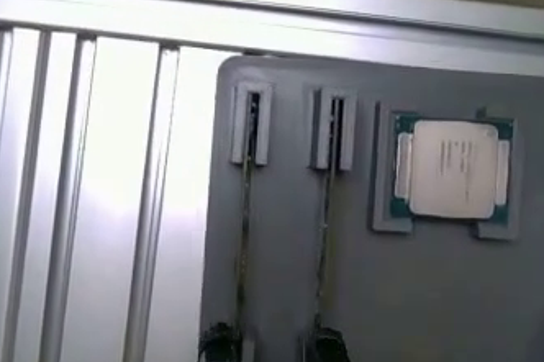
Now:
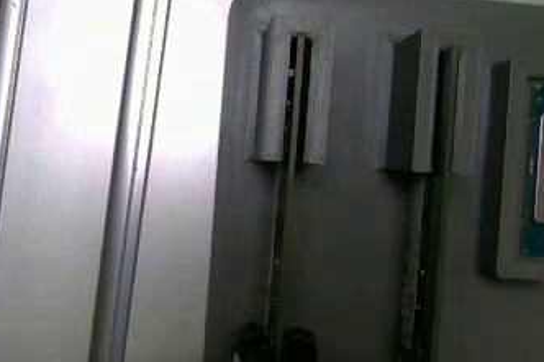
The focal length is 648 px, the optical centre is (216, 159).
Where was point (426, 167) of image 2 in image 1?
[325, 166]
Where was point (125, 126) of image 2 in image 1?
[153, 144]
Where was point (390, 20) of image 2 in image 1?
[311, 77]
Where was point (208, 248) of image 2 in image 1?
[205, 216]
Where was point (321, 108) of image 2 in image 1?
[264, 133]
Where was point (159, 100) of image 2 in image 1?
[174, 128]
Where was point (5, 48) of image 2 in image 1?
[81, 98]
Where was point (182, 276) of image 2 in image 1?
[189, 233]
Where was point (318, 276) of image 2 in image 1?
[270, 231]
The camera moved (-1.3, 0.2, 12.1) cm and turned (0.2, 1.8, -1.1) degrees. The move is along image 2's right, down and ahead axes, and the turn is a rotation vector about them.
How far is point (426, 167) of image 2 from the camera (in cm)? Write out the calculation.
In image 1: (325, 166)
Lens distortion: small
Corrected for the turn = (325, 166) rotated by (-0.2, -1.8, 1.1) degrees = (304, 170)
Disparity in x = 304 - 426 = -122 px
Pixels from centre = 304 - 216 = 88 px
Depth = (focal length * move right - pixels from centre * move ahead) / disparity = (648 * (-1.3) - 88 * 12.1) / (-122) = (-842.4 - 1064.8) / (-122) = -1907.2 / (-122) = 15.6 cm
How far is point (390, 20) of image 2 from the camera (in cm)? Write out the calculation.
In image 1: (311, 77)
Lens distortion: small
Corrected for the turn = (311, 77) rotated by (-0.2, -1.8, 1.1) degrees = (292, 81)
Disparity in x = 292 - 390 = -98 px
Pixels from centre = 292 - 216 = 76 px
Depth = (focal length * move right - pixels from centre * move ahead) / disparity = (648 * (-1.3) - 76 * 12.1) / (-98) = (-842.4 - 919.6) / (-98) = -1762 / (-98) = 18.0 cm
